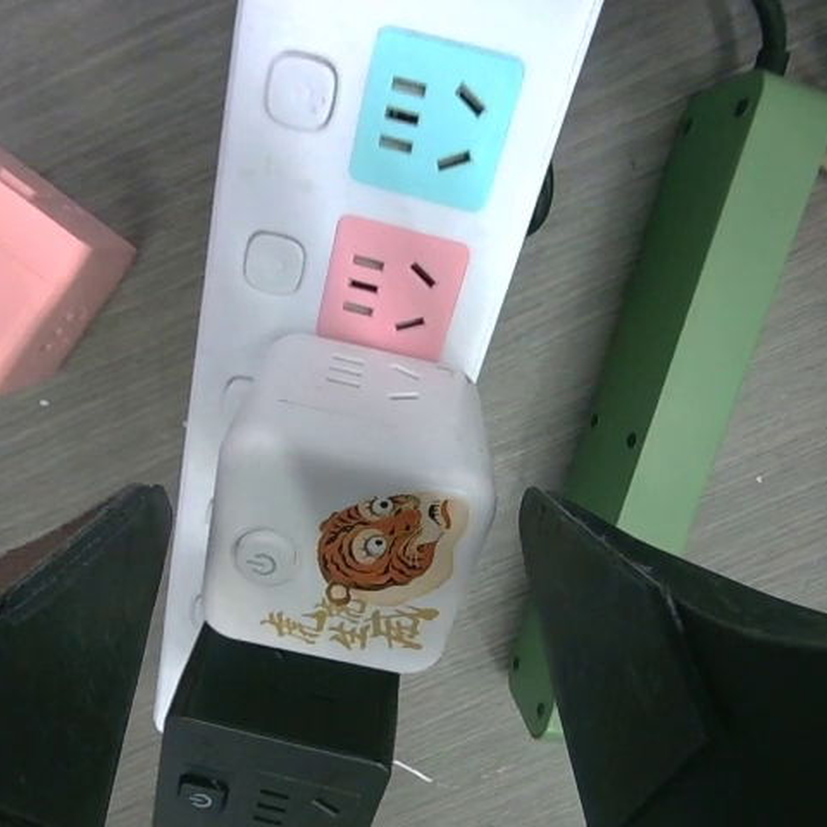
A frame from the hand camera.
Suppose one were moved onto the camera's line of sight to the other, both keeping their distances. Which of the matte green rectangular bar or the white plug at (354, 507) would do the blocking?
[a] the matte green rectangular bar
[b] the white plug
b
From the camera's view, would pushing the matte green rectangular bar on its right side make it slide toward the white plastic power strip?
[a] no
[b] yes
b
Suppose a sheet of paper hides the photo's left half. Would most of the black boxy adapter be hidden?
[a] no
[b] yes
b
To stretch a string straight from the camera to one object, which needs the longer string, the matte green rectangular bar or the white plastic power strip?
[a] the white plastic power strip
[b] the matte green rectangular bar
b
In a pixel editor, which arrow, left or right, would you hold to drag a marker placed on the matte green rectangular bar over to the white plastic power strip?
[a] right
[b] left
b
Suppose someone pokes the black boxy adapter so it slides right in the picture; does it go toward the centre or away from the centre of the frame?
[a] toward the centre
[b] away from the centre
a
